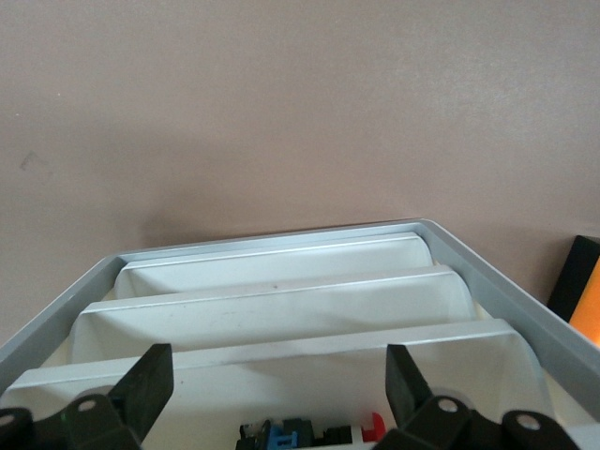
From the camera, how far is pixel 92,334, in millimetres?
238 mm from the camera.
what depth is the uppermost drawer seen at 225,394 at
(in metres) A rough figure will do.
0.19 m, roughly.
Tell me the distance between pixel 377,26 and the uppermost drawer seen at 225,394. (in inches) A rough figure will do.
It's about 11 in.
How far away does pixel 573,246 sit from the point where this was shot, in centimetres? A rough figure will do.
The depth is 32 cm.
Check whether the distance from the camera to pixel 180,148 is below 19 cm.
no
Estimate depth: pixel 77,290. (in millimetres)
It's about 254 mm away.
